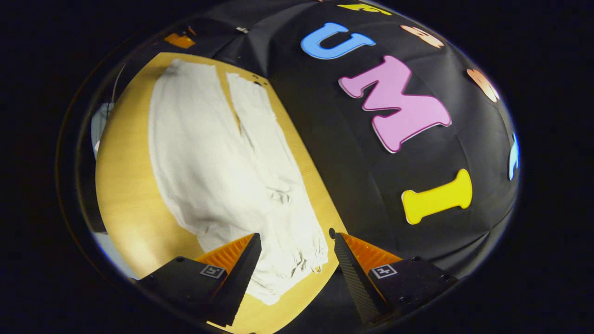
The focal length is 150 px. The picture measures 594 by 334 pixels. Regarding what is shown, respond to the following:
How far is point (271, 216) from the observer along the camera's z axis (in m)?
0.338

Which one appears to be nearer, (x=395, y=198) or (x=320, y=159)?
(x=395, y=198)

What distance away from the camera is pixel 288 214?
0.385m

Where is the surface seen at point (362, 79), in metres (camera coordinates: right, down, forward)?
(0.228, -0.367, 0.397)

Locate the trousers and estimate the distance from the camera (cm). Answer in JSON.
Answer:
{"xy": [218, 162], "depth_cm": 29.0}

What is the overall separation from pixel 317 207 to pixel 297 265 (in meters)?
0.263

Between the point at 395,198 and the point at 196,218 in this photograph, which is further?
the point at 395,198

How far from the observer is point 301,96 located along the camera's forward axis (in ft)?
1.892

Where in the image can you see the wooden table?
(125, 195)

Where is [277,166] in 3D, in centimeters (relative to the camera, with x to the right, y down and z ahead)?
(-6.1, -1.5, 44.9)

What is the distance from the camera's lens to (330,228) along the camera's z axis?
538mm

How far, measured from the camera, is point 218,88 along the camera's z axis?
357 mm

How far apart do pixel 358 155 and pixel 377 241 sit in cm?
45.5

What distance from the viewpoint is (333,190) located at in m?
0.625

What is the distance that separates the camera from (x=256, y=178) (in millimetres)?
361

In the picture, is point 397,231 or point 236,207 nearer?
point 236,207

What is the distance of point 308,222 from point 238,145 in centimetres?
32.3

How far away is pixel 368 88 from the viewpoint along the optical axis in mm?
399

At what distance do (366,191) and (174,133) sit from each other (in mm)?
632
